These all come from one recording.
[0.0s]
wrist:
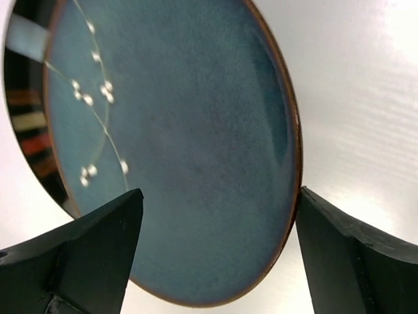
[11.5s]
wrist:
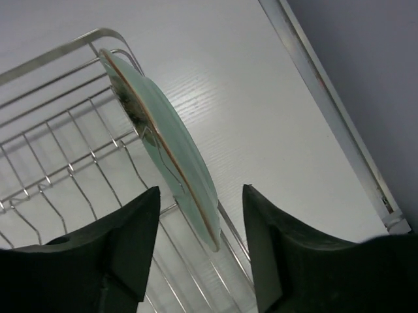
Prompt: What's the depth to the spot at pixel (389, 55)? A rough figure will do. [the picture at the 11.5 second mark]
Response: Around 30 cm.

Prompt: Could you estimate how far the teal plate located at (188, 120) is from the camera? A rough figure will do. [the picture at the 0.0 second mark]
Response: Around 18 cm.

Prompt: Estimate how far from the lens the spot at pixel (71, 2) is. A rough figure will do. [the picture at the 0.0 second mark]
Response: Around 20 cm.

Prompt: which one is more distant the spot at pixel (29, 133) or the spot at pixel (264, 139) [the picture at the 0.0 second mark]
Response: The spot at pixel (29, 133).

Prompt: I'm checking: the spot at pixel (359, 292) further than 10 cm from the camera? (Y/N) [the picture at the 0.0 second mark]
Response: N.

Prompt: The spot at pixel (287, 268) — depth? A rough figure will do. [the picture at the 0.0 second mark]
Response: Around 23 cm.

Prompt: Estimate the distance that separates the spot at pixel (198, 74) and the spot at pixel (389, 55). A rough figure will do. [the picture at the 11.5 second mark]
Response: Around 24 cm.

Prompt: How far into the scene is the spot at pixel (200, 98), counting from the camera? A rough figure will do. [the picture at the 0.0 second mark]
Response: Around 17 cm.

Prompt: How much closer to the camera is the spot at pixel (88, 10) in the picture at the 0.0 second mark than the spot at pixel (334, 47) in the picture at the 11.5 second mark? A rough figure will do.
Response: 17 cm.

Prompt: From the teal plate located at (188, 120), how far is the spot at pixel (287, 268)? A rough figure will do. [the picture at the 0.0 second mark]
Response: Around 14 cm.

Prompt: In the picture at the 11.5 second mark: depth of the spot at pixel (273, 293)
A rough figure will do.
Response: Around 7 cm.

